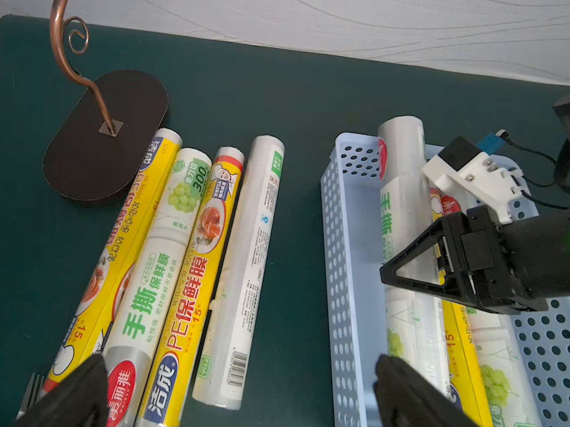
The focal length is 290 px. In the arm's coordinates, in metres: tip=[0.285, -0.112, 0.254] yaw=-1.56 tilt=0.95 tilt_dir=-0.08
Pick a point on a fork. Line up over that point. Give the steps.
Fork: pixel (37, 379)
Spot straight below the gripper: (218, 371)
Offset right in the image ≈ -0.177 m
Offset up in the image ≈ -0.007 m
Image right, in the arm's axes = (cos(yaw), sin(yaw)) = (cos(-1.56), sin(-1.56)) = (0.011, -1.000)
Image up, in the arm's axes = (-sin(yaw), cos(yaw)) = (1.000, 0.011)
Move = offset right · image right + offset up · image up = -0.177 · (0.011, -1.000) + (-0.007) · (1.000, 0.011) = (-0.009, 0.177) m
Goal = tip + move = (0.285, -0.112) + (-0.009, 0.177) = (0.276, 0.065) m
Length of the move = √((-0.009)² + 0.177²) = 0.177 m
Lined up already (within 0.02 m)? 0.177 ≥ 0.02, so no
